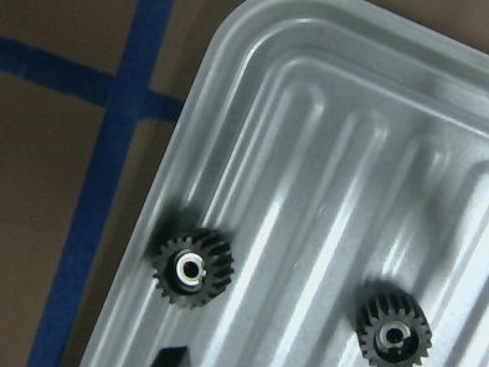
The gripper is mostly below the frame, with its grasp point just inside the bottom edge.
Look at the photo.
<question>I want to know the distance between the gripper fingertips and the silvery ribbed tray at pixel (329, 39). Answer in inches. Tell me briefly.</question>
<answer>Approximately 3.6 inches.</answer>
